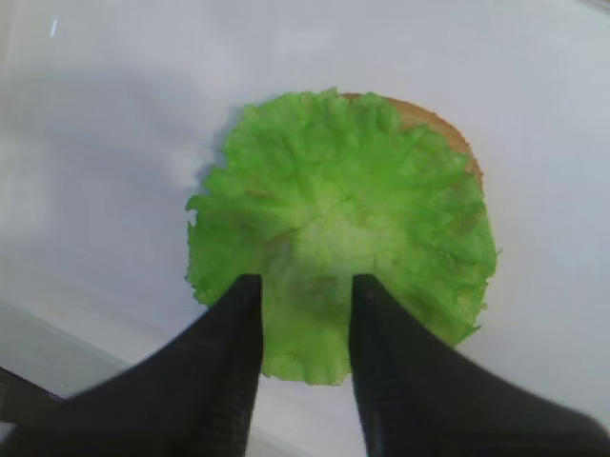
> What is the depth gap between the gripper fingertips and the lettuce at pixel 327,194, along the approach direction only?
Roughly 0.064 m.
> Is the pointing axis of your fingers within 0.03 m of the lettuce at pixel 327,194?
yes
